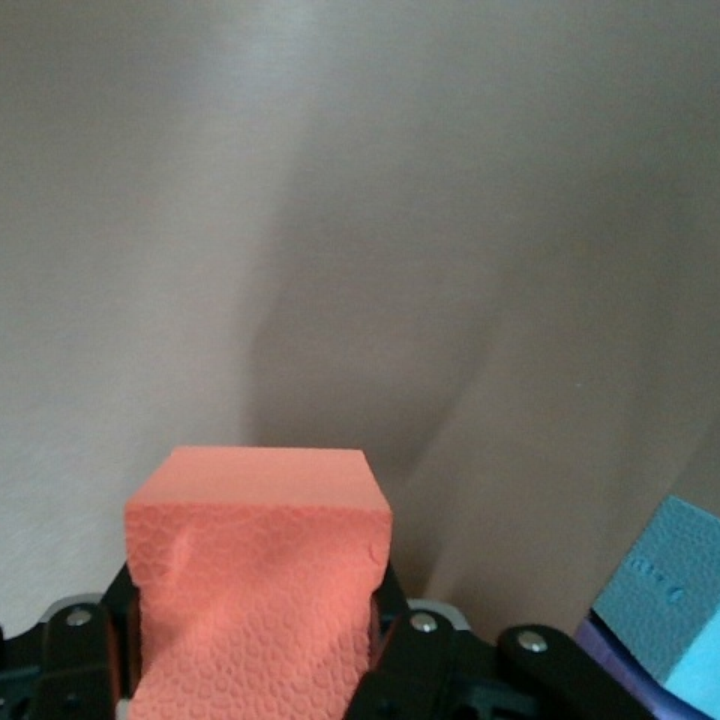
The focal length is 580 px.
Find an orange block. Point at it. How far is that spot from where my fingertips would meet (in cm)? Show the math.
Where the fingertips would meet: pixel (262, 586), depth ≈ 16.4 cm
Orange block: pixel (258, 546), depth ≈ 12.5 cm
Forward = object depth - fingertip depth = 12.5 - 16.4 = -3.9 cm
Right of the fingertips ≈ 0.2 cm
Down from the fingertips ≈ -2.3 cm
Straight-line distance = √(forward² + right² + down²) = √((-3.9)² + 0.2² + (-2.3)²) = 4.5 cm
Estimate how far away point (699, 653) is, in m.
0.191
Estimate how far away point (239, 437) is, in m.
0.228
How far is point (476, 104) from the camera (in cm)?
21.3
